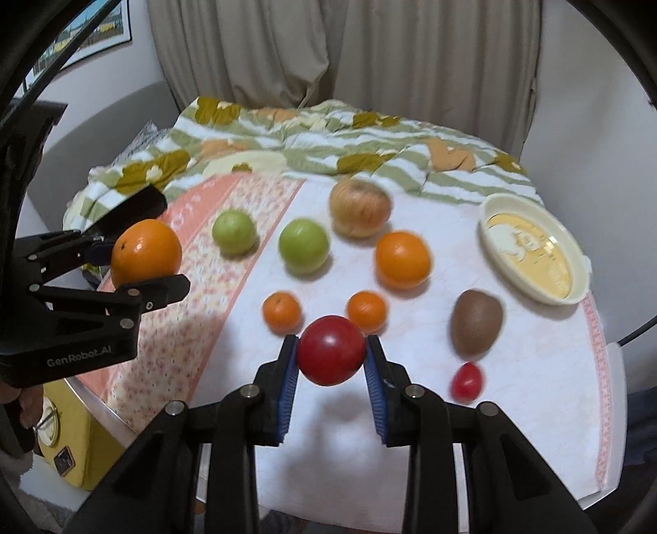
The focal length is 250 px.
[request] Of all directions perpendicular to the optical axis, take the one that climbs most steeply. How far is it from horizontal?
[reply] around 39°
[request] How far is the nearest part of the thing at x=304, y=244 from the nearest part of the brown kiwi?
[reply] around 129 mm
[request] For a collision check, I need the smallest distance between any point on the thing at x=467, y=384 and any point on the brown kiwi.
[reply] around 10 mm
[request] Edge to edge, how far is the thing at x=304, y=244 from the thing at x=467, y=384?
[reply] around 159 mm
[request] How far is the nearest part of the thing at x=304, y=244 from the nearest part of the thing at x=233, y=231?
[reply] around 46 mm
